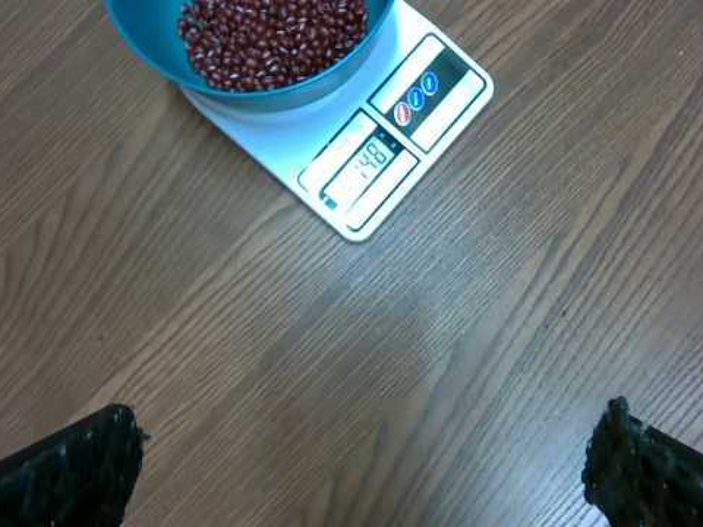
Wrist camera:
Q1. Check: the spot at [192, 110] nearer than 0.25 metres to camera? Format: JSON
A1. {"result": false}

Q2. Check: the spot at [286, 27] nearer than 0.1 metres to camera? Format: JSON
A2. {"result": false}

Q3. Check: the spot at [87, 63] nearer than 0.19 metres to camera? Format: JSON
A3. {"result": false}

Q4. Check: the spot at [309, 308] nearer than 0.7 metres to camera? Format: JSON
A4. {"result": true}

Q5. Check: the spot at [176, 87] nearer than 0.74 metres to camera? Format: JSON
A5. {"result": true}

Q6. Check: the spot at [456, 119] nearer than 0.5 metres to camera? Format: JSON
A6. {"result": true}

